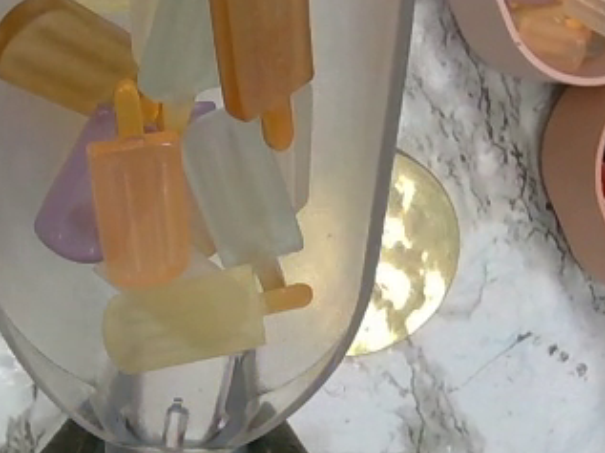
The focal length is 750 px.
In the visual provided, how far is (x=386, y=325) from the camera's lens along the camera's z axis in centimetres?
30.1

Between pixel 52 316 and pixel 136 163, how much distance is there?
31 mm

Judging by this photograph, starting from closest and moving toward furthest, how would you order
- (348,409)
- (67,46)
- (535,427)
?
(67,46) < (348,409) < (535,427)

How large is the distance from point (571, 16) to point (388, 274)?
11.1cm

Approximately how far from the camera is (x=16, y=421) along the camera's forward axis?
0.280 meters

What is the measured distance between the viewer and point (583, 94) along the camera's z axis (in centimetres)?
29.1

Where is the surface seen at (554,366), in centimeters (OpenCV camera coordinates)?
(11.1, 6.2, 34.1)

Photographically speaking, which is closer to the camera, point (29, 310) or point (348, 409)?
point (29, 310)

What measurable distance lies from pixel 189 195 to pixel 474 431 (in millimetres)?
260

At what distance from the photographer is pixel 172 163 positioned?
0.370 feet

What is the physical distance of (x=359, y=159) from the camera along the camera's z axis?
0.117 metres

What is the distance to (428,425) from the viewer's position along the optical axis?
1.084ft

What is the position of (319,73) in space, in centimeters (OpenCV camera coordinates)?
(0.2, -2.2, 11.1)

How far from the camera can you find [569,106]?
0.976ft

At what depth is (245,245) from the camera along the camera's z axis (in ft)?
0.390

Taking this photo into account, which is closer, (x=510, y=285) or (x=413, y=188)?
(x=413, y=188)

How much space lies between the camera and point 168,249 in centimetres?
11.7

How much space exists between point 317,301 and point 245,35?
0.043 metres

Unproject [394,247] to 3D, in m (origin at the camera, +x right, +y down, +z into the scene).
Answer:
(0.035, 0.009, 0.295)

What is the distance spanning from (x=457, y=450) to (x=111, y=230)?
262mm

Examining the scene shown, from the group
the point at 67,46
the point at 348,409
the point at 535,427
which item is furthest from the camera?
the point at 535,427

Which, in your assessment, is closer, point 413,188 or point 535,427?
point 413,188

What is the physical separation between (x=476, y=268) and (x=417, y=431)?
76 millimetres
